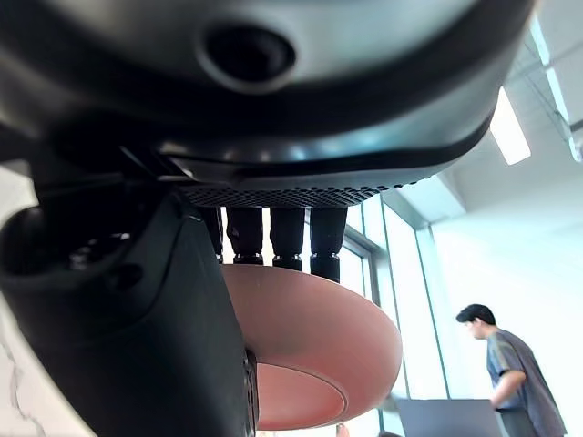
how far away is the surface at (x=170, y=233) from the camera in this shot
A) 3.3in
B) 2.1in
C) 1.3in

B

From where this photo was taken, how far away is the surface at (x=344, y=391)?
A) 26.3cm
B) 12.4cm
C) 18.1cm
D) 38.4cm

B

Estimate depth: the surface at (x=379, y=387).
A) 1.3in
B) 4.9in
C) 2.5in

B

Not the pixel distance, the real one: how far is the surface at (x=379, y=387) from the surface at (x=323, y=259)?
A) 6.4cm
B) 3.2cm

A

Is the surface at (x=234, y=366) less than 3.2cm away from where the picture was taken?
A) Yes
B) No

B

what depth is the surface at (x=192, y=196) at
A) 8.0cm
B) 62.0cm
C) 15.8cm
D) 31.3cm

A

